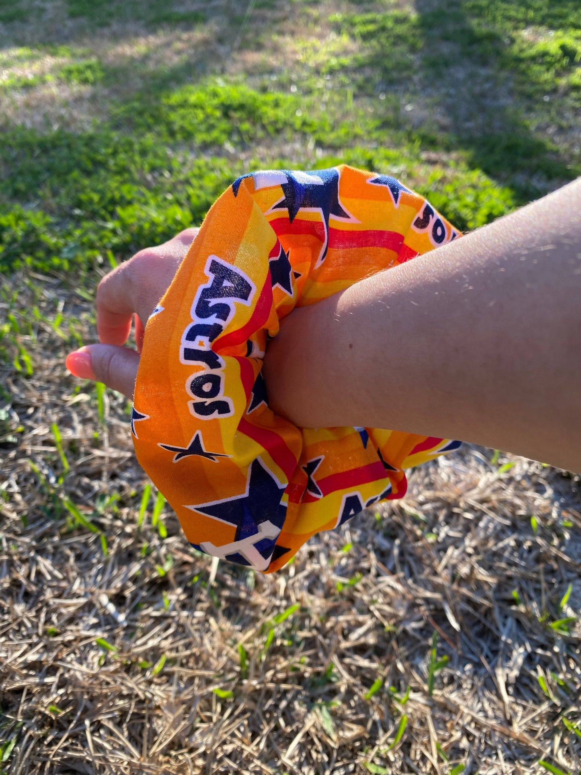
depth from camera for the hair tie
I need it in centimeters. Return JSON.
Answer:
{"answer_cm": 23.0}
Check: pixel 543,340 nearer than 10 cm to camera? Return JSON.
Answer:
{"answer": false}
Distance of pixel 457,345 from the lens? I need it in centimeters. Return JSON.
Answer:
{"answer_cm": 18.4}
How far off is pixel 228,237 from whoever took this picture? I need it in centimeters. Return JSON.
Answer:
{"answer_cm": 22.4}
